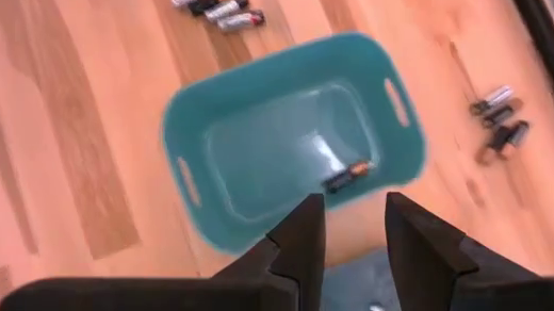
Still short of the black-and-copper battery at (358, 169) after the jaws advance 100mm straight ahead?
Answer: Yes
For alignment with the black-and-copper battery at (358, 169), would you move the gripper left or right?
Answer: Right
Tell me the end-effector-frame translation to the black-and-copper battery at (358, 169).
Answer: 30mm right; 87mm down; 228mm forward
